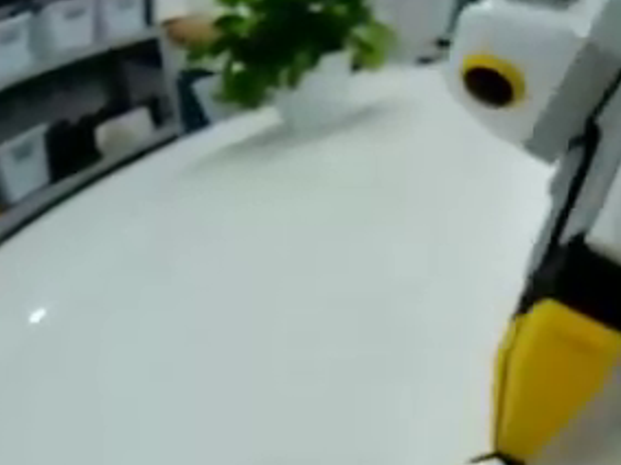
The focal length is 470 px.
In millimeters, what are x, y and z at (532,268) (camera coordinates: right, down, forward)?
(85, 13, 164)

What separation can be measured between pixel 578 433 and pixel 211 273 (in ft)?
0.94

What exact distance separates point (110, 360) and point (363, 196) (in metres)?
0.26

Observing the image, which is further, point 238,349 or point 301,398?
point 238,349

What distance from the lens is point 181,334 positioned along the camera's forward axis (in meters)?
0.29

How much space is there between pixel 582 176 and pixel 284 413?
162 mm

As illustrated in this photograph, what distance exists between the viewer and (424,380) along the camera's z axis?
189mm

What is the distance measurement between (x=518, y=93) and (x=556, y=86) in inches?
0.66

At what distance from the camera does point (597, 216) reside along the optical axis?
11.4cm

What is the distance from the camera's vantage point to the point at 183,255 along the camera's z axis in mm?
417

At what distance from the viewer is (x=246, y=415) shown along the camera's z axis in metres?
0.20

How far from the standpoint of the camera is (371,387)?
19.6 centimetres

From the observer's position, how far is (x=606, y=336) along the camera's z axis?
105 millimetres

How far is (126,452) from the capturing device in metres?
0.20

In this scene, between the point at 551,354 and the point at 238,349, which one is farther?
the point at 238,349

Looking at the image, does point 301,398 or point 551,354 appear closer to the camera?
point 551,354

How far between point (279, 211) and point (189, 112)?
1.13m

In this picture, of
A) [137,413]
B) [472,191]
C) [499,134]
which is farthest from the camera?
[472,191]

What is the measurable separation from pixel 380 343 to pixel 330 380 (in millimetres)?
33

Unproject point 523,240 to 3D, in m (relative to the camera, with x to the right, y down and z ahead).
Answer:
(0.136, 0.004, 0.277)

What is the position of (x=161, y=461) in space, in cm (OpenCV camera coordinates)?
(-7.6, 9.8, 19.0)

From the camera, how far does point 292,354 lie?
0.23m

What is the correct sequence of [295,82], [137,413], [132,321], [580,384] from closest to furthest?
[580,384] < [137,413] < [132,321] < [295,82]
